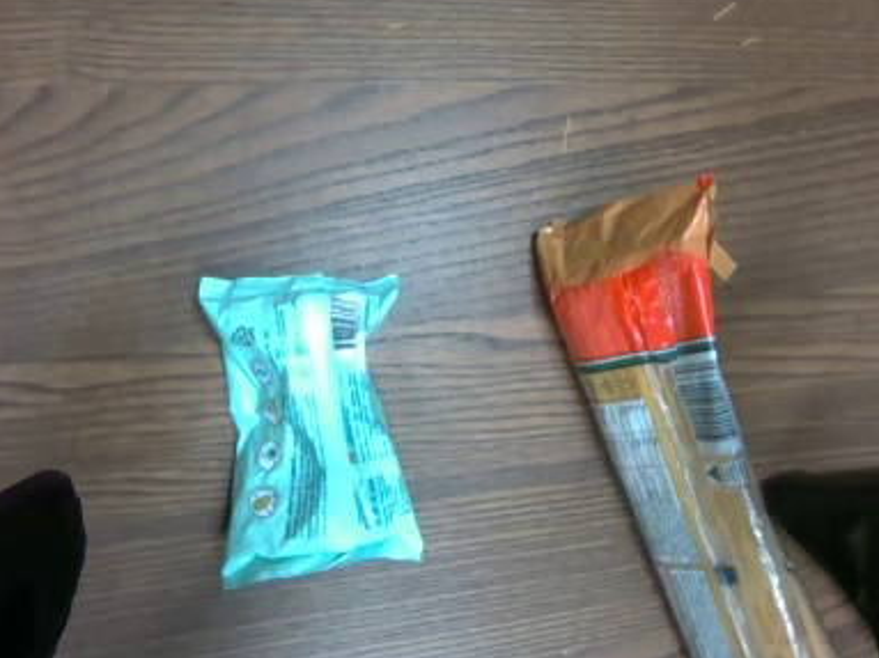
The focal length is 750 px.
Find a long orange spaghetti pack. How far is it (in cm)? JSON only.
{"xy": [627, 260], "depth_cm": 32.5}
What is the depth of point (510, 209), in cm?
37.7
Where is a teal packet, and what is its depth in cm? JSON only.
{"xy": [322, 500], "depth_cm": 30.5}
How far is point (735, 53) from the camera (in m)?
0.425
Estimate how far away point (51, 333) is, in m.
0.317
